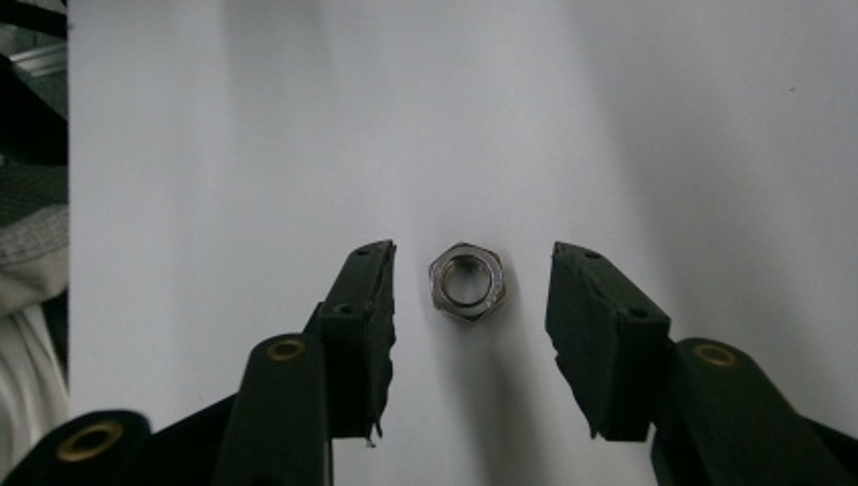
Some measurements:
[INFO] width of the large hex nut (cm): 2
